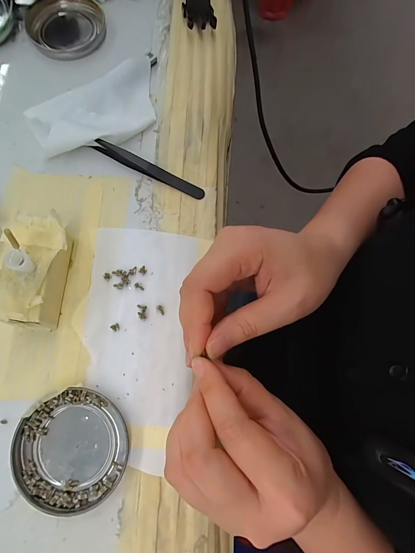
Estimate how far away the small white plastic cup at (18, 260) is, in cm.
19.5
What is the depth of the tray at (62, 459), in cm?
20.3
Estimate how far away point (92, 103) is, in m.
0.260
